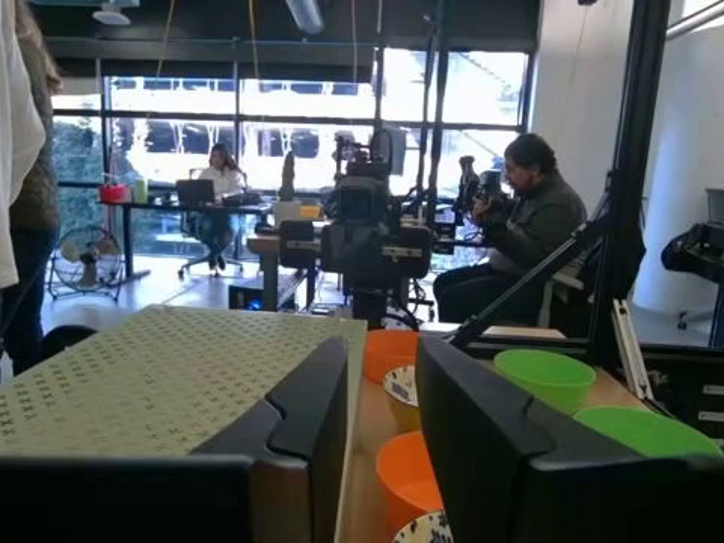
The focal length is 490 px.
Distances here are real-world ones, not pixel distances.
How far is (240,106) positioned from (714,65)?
384.5 cm

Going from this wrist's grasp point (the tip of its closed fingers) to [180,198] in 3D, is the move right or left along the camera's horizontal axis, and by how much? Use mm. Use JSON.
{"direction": "left", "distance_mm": 1701}

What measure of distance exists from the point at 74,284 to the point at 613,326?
4.397 meters

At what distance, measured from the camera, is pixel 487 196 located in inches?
86.69

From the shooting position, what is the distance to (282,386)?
3.13 inches

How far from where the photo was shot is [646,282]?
154.86 inches

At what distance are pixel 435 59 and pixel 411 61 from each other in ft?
0.750

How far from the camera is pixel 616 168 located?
0.713 metres

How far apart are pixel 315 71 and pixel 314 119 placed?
447 mm

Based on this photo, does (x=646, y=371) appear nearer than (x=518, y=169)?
Yes

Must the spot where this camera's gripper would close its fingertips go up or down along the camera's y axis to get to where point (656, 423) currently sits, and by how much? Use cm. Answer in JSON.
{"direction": "down", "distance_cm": 13.2}

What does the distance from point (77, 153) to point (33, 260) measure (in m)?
3.907

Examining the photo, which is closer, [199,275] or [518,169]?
[518,169]

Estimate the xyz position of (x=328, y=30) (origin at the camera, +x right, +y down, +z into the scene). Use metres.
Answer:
(-0.323, -2.251, 4.564)

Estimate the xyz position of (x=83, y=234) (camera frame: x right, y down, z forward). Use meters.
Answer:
(-2.672, -0.354, 4.543)

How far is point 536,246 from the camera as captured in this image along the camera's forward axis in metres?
2.159

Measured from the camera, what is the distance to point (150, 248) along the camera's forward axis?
16.103ft

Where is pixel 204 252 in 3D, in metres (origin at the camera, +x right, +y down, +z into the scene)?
(-1.599, -0.190, 4.872)

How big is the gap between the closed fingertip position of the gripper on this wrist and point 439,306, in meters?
2.278

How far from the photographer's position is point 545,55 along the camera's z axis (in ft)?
12.735

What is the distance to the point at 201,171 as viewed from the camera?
185.67 inches

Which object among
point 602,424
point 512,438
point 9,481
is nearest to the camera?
point 9,481

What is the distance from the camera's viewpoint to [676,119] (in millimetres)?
3767

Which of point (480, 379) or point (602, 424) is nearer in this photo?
point (480, 379)

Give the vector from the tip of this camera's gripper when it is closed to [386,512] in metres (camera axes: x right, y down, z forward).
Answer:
(0.013, 0.160, 0.253)

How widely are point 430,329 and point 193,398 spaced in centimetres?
59.5

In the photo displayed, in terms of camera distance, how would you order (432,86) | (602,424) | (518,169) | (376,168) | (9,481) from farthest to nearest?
(432,86) > (518,169) > (376,168) > (602,424) > (9,481)
